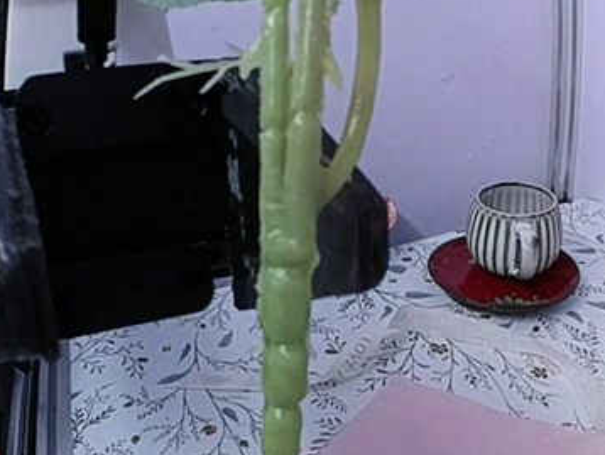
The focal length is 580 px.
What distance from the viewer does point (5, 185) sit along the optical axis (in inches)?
3.17

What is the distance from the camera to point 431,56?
669mm

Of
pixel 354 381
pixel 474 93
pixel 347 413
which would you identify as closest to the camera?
pixel 347 413

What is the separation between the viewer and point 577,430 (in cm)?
36.9

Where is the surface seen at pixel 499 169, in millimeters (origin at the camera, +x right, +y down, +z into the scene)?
(273, -81, 766)

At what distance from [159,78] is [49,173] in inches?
1.43

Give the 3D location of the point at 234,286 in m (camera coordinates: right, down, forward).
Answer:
(-0.019, 0.016, 0.156)

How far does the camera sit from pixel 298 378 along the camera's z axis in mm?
74

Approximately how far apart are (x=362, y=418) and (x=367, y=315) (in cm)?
14.1

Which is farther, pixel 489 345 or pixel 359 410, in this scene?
pixel 489 345

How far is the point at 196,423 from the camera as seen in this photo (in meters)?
0.415

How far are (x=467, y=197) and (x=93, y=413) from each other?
55.0 cm

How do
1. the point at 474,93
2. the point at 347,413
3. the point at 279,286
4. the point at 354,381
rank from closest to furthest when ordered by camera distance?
the point at 279,286 < the point at 347,413 < the point at 354,381 < the point at 474,93

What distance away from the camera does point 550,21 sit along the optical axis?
708 mm

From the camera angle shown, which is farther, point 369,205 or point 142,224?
point 142,224

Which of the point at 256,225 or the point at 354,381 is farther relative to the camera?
the point at 354,381

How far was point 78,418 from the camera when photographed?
423 mm

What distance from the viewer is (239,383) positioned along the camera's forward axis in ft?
1.500

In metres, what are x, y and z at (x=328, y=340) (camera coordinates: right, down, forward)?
(0.024, 0.100, 0.504)

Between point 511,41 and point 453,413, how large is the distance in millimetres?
510

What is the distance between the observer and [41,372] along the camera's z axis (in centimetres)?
48.2

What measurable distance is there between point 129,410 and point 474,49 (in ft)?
1.882

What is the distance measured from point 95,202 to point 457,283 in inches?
18.26
